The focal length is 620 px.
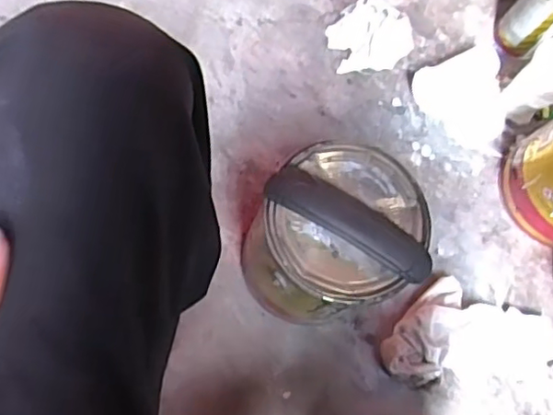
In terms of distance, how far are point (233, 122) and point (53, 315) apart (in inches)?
23.05

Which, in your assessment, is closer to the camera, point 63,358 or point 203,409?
point 63,358

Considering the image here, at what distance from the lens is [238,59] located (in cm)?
88.4

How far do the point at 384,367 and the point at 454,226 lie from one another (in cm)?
22.2

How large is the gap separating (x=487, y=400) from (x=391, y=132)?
0.375 m

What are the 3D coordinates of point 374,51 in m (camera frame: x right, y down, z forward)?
(0.139, -0.224, 0.900)

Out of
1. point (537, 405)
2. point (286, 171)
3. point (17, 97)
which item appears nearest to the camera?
point (17, 97)

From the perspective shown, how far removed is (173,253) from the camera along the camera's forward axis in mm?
341

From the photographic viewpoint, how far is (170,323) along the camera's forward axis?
1.209ft

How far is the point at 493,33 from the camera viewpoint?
37.98 inches

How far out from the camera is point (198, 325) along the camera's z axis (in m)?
0.754

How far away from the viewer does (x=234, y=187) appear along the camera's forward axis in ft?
2.723

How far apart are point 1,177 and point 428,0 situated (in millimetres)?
827

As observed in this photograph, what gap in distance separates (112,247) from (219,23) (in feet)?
2.146

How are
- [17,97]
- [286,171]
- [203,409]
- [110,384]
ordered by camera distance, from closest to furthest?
[17,97] < [110,384] < [286,171] < [203,409]

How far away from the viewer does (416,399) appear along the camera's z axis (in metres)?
0.799

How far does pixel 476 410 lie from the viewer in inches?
31.83

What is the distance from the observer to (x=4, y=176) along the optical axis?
27.8 cm

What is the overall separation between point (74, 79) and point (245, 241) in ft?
1.759

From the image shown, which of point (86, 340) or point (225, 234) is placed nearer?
point (86, 340)

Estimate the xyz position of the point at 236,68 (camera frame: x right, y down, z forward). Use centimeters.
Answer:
(-5.8, -19.6, 87.7)

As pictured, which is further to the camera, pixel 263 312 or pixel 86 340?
pixel 263 312

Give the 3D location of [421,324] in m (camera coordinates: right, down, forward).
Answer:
(0.179, 0.145, 0.789)
